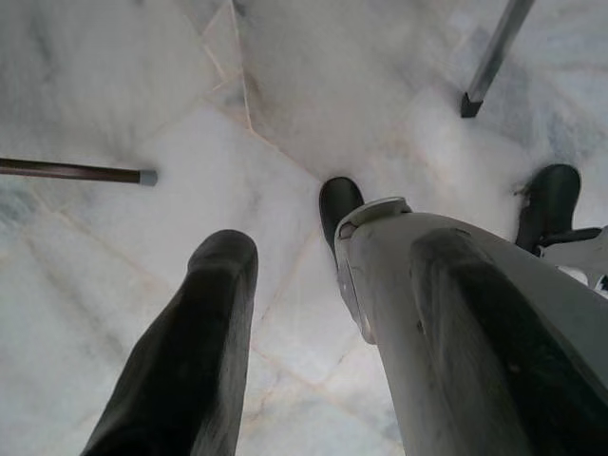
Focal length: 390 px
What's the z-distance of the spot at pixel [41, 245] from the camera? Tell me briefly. 62.7 cm.
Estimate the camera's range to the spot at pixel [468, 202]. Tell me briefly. Estimated at 60.3 cm.
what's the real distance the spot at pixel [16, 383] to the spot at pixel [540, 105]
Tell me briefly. Roughly 97.2 cm in a straight line.
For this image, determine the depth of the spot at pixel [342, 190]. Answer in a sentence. Its depth is about 58.4 cm.
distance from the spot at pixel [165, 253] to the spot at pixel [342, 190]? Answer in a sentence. I get 30.2 cm.
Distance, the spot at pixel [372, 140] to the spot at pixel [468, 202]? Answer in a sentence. The distance is about 18.0 cm.
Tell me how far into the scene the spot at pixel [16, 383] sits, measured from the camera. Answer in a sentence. The depth is 66.1 cm.
